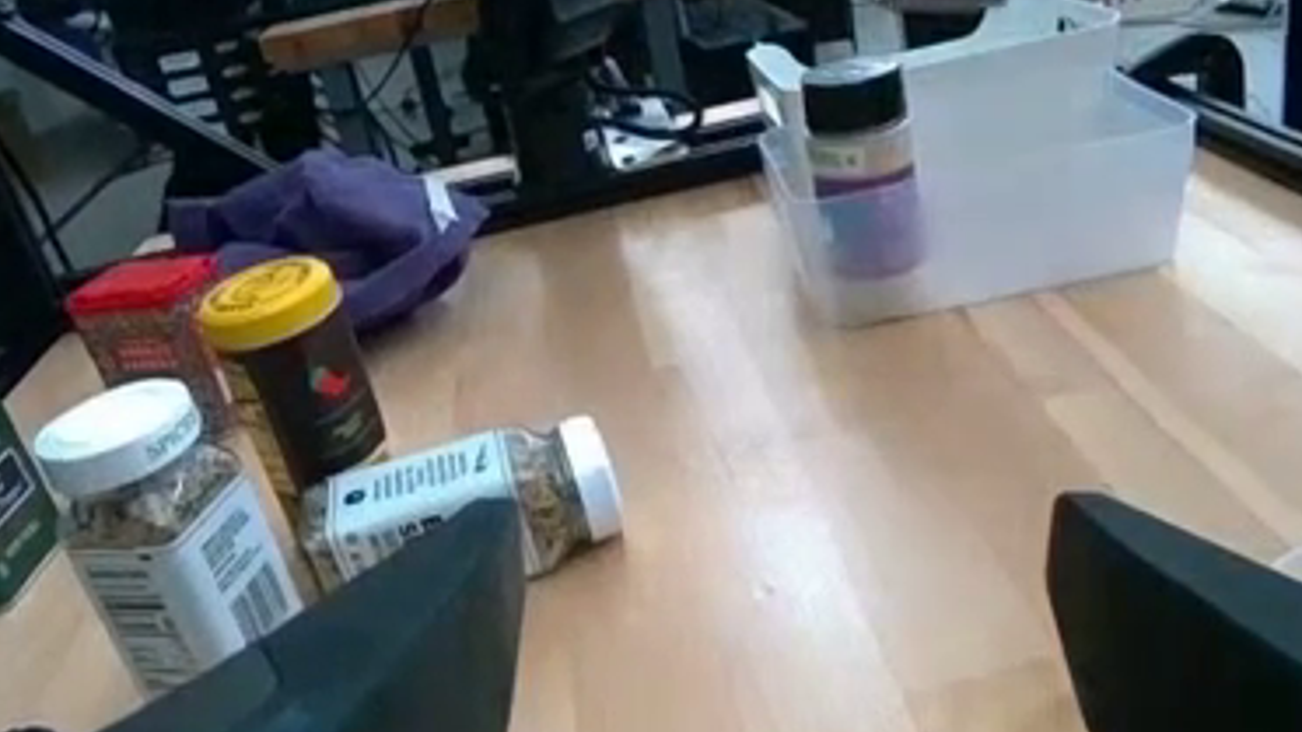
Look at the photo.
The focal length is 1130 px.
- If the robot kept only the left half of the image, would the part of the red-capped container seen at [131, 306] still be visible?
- Yes.
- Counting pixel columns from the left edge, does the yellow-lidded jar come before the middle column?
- Yes.
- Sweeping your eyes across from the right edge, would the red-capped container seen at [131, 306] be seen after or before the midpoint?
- After.
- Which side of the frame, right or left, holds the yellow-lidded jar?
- Left.
